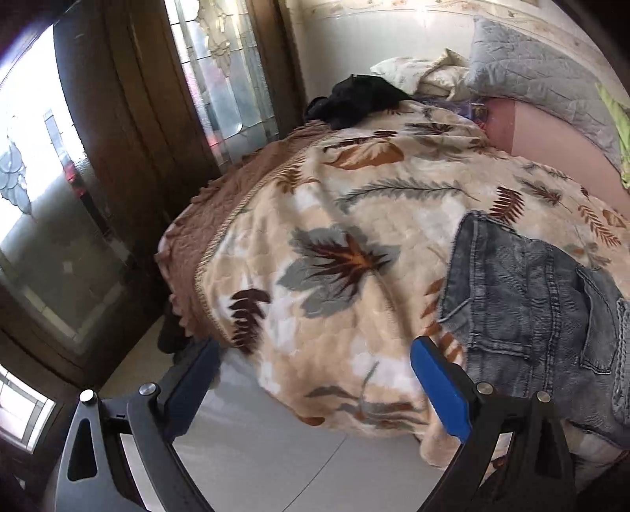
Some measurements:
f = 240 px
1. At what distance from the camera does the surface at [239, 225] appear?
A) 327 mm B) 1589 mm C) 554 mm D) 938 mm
A)
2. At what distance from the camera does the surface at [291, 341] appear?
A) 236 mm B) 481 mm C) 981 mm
A)
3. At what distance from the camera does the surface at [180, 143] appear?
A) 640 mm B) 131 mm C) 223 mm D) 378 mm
A)
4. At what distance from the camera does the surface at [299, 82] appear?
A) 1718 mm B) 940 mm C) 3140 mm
B)
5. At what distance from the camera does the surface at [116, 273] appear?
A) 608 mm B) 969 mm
A)
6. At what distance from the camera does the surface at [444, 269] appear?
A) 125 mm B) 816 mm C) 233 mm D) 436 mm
C)
